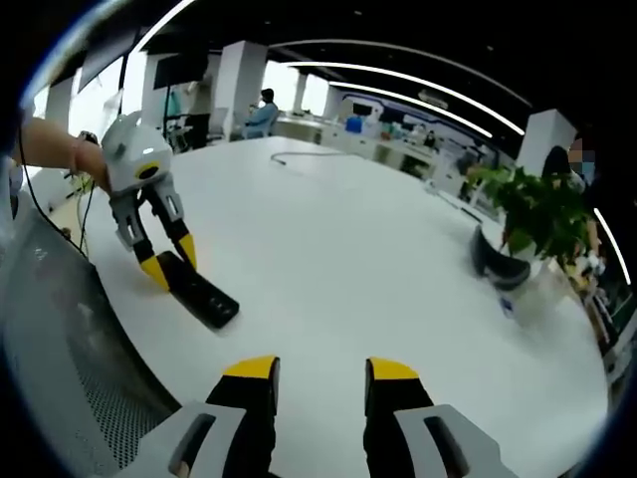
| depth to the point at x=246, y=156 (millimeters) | 693 |
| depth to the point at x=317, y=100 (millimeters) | 4514 |
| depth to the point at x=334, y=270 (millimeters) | 298 |
